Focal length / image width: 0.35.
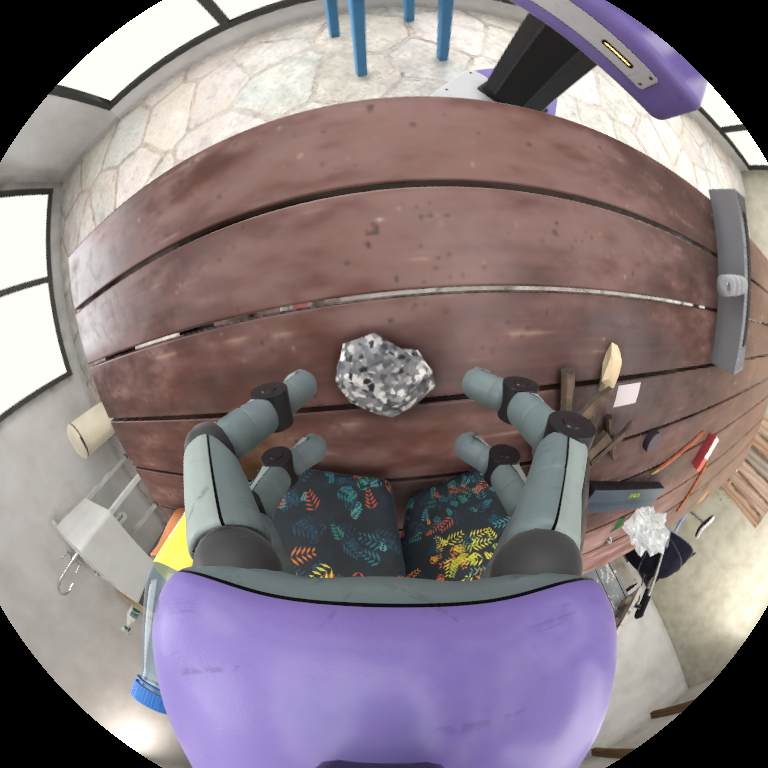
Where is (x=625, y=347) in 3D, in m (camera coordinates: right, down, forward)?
(0.224, -0.034, 0.174)

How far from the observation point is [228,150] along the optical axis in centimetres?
12.1

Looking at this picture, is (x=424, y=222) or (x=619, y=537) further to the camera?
(x=619, y=537)

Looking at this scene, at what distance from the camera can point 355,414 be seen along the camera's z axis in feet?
0.674

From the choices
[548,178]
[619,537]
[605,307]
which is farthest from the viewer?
[619,537]

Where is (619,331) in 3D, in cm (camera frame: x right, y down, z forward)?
(20.9, -4.7, 16.9)

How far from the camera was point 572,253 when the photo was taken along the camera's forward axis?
5.85 inches

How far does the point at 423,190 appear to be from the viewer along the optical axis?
13.9 cm

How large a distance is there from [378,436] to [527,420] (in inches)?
5.63

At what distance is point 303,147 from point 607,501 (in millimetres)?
470

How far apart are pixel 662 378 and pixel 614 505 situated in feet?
0.580

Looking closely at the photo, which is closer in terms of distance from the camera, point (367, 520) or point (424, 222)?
point (424, 222)

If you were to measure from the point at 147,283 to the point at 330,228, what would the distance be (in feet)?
0.581

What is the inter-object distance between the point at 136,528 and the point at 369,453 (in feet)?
7.824

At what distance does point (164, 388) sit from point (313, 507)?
187mm

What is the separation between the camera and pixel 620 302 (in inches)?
6.26

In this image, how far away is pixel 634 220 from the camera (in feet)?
0.416

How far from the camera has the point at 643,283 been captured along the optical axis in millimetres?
149

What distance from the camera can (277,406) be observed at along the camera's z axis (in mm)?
98

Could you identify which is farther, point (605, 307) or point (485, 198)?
point (605, 307)

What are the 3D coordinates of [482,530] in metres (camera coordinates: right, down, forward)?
(0.074, 0.110, 0.171)

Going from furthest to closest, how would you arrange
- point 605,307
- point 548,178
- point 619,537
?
point 619,537 → point 605,307 → point 548,178

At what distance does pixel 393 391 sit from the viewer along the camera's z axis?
0.577 feet
